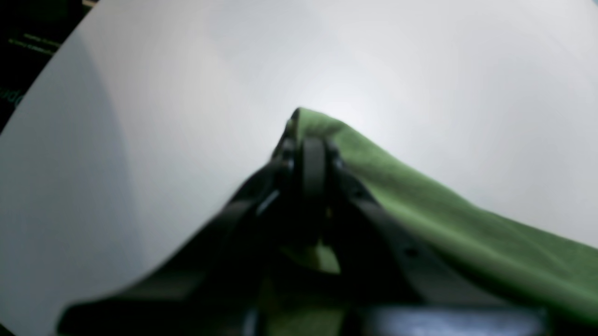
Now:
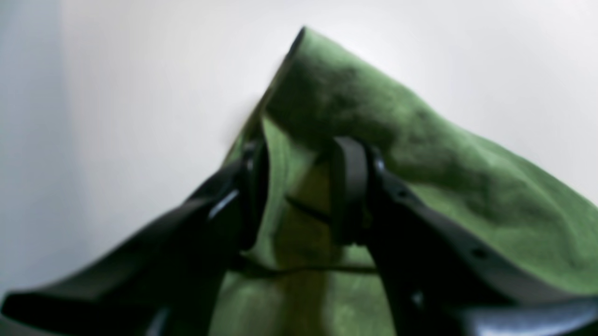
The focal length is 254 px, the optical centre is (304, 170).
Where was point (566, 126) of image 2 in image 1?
[504, 178]
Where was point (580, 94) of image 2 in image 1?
[514, 149]
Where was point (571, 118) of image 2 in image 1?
[508, 171]
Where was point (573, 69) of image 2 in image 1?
[506, 129]
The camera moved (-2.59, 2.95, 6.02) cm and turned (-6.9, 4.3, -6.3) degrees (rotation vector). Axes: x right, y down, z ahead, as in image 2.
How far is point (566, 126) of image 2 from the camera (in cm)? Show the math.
Match in image 1: (504, 178)
Lens distortion: too large to triangulate
Estimated depth ~ 17.7 cm
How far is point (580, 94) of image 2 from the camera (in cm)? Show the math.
Match in image 1: (514, 149)
Lens distortion: too large to triangulate
Estimated depth ~ 18.7 cm
